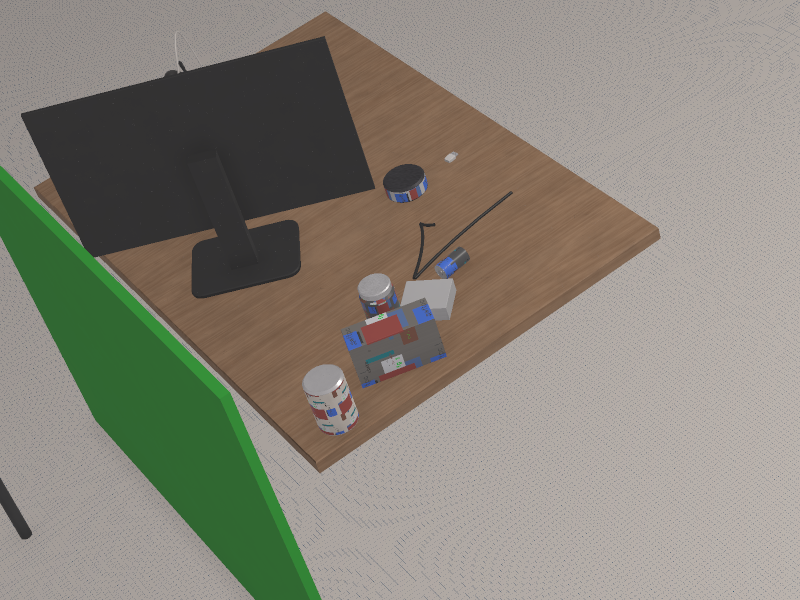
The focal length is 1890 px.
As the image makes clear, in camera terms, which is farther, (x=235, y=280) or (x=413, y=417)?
(x=413, y=417)

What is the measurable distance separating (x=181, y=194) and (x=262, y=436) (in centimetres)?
88.3

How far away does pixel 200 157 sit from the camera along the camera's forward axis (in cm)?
351.9

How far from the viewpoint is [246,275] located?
3.67 metres

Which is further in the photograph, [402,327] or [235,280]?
[235,280]

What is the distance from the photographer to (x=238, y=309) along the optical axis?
361.4cm

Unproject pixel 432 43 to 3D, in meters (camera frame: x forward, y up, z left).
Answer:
(5.288, 0.716, -0.091)

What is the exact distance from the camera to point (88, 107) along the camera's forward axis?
11.311ft

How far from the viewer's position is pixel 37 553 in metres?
4.21

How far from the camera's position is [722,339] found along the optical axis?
4169 millimetres

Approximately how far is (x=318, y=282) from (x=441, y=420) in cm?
70.6

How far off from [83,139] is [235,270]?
404mm

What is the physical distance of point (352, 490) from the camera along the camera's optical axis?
4114mm

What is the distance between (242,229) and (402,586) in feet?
2.71

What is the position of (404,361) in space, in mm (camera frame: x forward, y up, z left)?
(3354, -109, -8)

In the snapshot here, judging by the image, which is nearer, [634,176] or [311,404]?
[311,404]

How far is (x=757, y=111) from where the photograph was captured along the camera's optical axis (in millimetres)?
4715
